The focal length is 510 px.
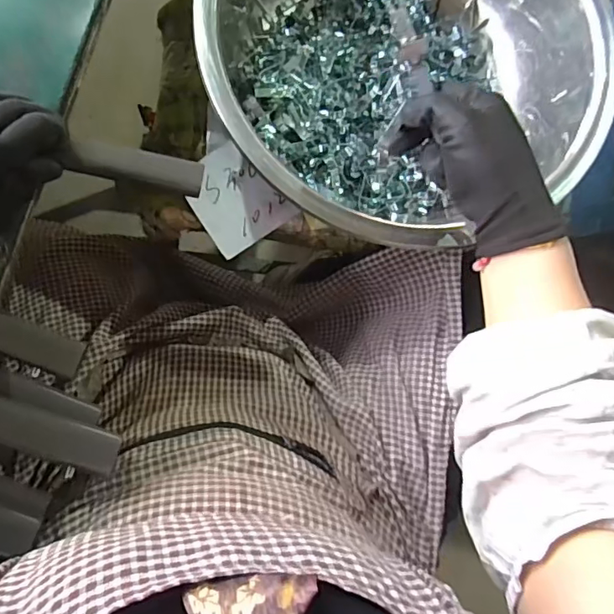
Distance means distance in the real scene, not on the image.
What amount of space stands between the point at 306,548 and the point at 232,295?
0.437 meters

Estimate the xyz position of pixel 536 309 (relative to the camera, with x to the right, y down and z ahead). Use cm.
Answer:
(14.6, 0.1, 36.9)

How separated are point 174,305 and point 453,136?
348 millimetres

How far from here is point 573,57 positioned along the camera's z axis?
0.538 meters

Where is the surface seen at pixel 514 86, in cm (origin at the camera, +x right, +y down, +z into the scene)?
(21.2, -23.3, 57.7)

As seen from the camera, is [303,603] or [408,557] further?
[408,557]

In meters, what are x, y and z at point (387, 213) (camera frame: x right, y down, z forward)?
(0.078, -0.097, 0.545)

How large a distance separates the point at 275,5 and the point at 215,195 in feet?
0.732

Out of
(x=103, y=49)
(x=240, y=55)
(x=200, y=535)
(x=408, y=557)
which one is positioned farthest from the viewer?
(x=103, y=49)

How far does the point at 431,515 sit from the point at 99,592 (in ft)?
1.145

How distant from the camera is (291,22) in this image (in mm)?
553

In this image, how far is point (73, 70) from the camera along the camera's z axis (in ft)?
1.194

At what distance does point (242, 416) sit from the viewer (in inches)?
17.68

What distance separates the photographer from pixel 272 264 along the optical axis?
93.6 cm

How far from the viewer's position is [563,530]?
12.74 inches

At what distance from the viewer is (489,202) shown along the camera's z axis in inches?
14.95

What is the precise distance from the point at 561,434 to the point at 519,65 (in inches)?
15.91

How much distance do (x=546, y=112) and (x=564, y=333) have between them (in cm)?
29.8

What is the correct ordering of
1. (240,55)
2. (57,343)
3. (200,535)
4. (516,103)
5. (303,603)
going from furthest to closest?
1. (516,103)
2. (240,55)
3. (57,343)
4. (200,535)
5. (303,603)

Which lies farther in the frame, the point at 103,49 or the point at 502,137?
the point at 103,49

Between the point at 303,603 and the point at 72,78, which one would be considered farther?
the point at 72,78

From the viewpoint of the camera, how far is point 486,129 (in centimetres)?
37.3

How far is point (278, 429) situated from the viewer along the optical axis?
45.4cm
